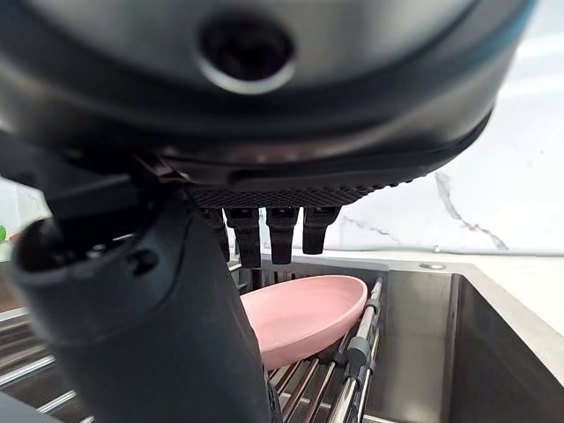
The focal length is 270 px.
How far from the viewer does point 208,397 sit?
6.2 cm

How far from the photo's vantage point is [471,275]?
28.0 cm

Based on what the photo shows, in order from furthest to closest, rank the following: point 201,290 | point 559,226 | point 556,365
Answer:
point 559,226
point 556,365
point 201,290

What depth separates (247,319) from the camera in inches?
3.17

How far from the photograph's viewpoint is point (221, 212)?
0.410ft

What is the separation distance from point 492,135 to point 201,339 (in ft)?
1.702

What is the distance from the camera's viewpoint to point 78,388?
0.053m

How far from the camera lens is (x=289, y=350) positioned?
203 mm

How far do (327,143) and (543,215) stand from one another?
0.517m

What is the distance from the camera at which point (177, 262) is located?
0.057m

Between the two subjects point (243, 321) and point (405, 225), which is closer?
point (243, 321)

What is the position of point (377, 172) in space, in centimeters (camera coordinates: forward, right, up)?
(6.8, 2.5, 1.2)

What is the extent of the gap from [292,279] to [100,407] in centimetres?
37.8

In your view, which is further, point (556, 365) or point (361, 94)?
point (556, 365)

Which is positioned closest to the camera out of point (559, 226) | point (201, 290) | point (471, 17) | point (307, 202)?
point (471, 17)

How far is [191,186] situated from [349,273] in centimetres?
34.3

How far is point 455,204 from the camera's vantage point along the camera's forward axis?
1.478ft

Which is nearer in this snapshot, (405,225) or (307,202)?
(307,202)

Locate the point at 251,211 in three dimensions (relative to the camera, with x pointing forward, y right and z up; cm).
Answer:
(12.3, -1.4, 0.4)

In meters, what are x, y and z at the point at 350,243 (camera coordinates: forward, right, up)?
(0.534, 0.139, -0.045)

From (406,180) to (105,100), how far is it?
0.070 m

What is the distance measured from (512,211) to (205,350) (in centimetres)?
52.2

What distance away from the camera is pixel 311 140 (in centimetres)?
5.6
